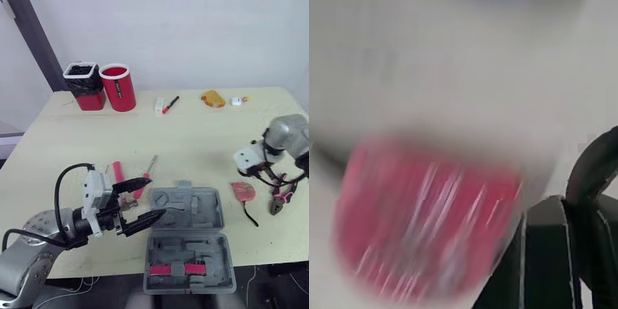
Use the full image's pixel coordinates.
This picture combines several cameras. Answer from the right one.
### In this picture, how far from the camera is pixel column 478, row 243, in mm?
about 169 mm

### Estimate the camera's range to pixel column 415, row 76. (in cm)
about 16.4 cm

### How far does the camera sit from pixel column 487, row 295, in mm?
about 67 mm

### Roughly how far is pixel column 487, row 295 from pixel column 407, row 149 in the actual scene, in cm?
about 10.9 cm

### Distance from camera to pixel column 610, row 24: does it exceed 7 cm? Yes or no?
yes

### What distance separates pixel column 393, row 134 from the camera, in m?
about 0.172 m

